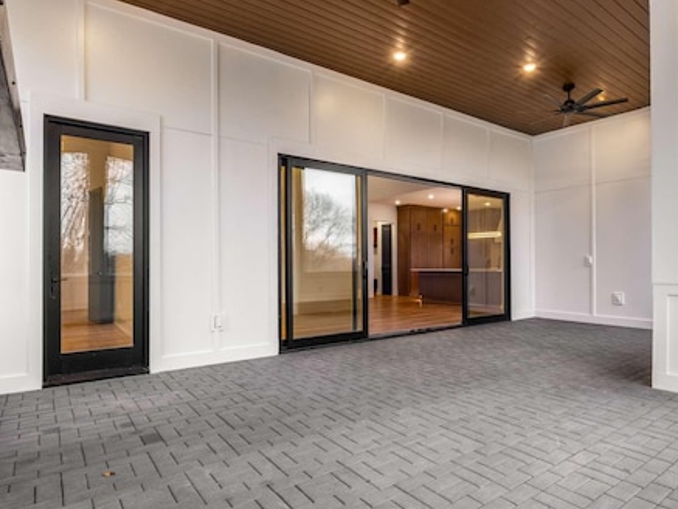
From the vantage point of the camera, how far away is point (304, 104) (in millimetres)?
5549

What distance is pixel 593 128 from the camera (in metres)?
7.12

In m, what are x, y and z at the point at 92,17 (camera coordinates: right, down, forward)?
(-2.18, -2.13, 4.40)

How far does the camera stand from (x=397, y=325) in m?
7.30

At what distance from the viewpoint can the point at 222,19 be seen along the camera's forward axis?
474 centimetres

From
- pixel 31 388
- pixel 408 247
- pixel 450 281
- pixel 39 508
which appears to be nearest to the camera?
pixel 39 508

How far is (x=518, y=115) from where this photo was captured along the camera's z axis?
7145 mm

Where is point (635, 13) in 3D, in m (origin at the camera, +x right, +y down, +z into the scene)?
(2.97, -2.42, 4.16)

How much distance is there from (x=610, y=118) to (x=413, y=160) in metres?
3.46

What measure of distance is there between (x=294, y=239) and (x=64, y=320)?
7.66 feet

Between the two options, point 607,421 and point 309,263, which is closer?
point 607,421

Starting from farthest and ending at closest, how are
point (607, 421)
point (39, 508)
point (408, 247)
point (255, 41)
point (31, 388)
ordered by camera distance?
point (408, 247), point (255, 41), point (31, 388), point (607, 421), point (39, 508)

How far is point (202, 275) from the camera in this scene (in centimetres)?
486

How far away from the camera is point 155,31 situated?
185 inches

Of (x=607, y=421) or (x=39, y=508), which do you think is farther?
(x=607, y=421)

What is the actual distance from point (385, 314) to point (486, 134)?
3886mm

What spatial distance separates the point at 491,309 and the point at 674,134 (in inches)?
185

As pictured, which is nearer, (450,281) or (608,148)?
(608,148)

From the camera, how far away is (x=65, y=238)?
435cm

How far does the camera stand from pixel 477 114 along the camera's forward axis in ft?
23.7

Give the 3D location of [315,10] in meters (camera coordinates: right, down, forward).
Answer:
(-0.20, -2.38, 4.45)

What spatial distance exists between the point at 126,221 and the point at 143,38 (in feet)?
5.83

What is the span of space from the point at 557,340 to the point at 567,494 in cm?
417
